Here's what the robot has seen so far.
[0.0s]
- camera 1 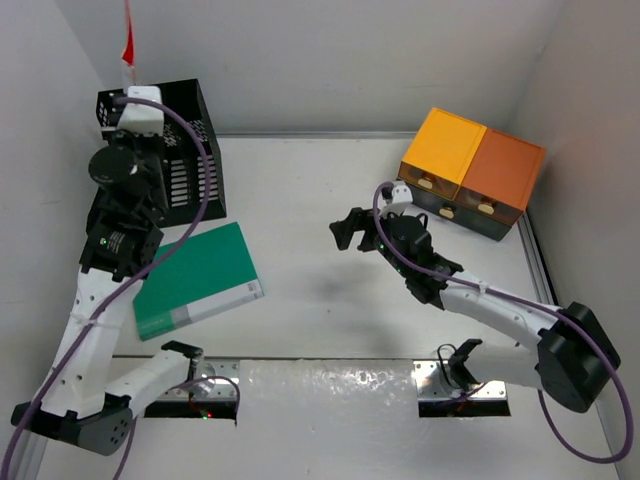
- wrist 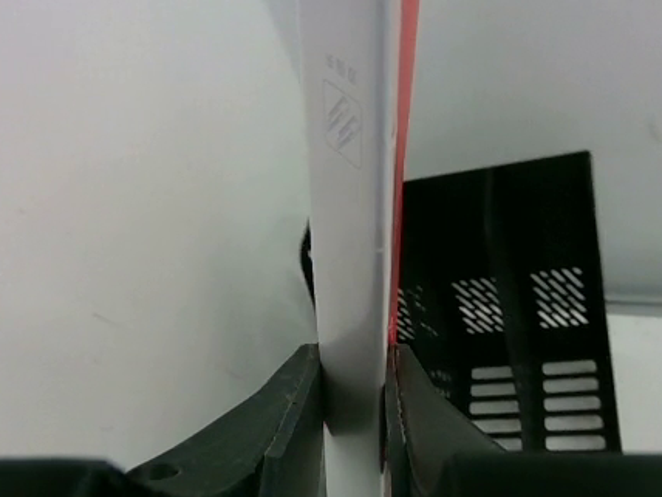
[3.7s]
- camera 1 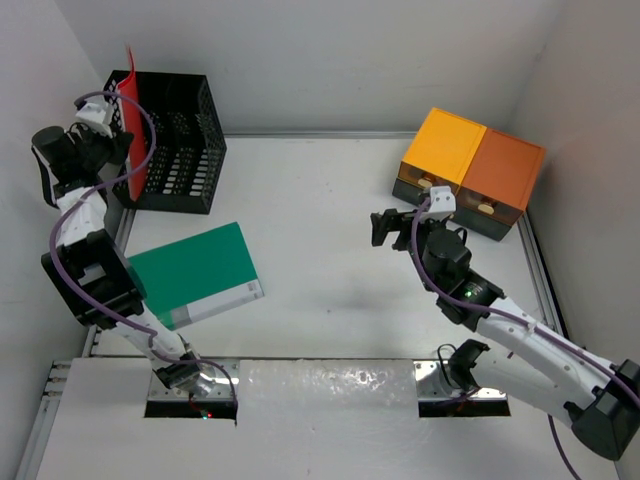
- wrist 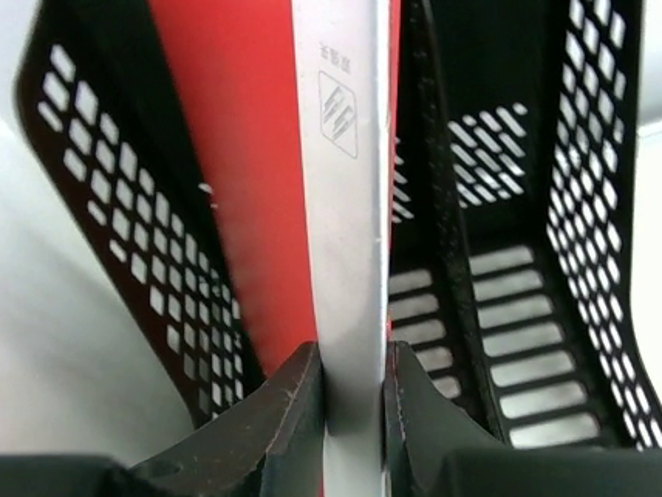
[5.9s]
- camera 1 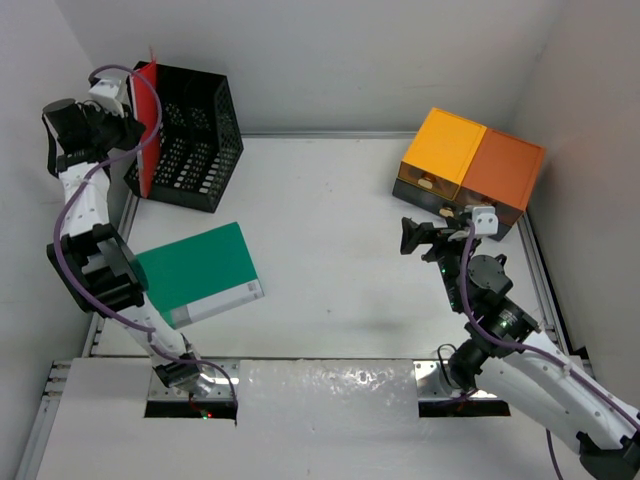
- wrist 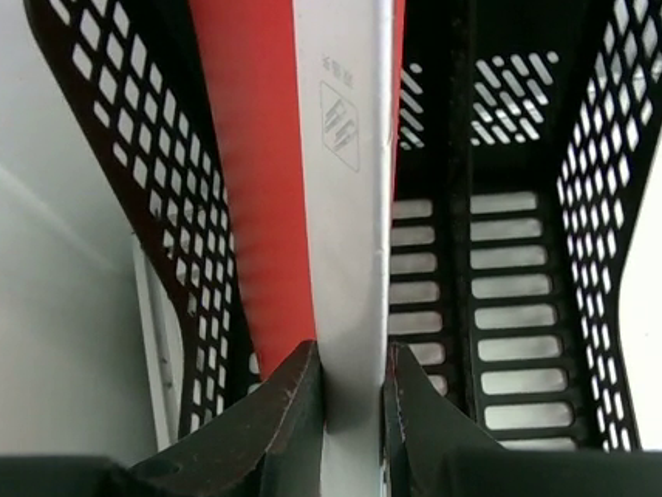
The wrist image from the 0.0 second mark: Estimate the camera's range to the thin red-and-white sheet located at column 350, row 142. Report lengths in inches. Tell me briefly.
4 inches from the camera.
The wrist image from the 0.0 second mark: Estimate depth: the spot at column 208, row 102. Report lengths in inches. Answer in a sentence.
The depth is 23 inches.
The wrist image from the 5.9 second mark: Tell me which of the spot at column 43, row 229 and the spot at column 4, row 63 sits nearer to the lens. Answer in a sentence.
The closer one is the spot at column 4, row 63.
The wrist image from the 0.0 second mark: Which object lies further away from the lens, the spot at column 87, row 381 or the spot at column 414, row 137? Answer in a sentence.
The farther one is the spot at column 414, row 137.
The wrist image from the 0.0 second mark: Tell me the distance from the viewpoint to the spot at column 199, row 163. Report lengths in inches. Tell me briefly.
22 inches, roughly.
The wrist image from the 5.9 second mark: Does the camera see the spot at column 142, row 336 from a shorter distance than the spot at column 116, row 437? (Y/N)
N
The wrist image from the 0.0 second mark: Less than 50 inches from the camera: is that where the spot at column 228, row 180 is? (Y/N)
Y
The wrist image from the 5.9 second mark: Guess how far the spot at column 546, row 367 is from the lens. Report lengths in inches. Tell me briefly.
16 inches, roughly.
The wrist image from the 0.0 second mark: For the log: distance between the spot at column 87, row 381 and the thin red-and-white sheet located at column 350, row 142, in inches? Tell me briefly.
Roughly 17 inches.
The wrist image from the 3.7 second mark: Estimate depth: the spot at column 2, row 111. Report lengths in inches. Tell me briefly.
17 inches from the camera.
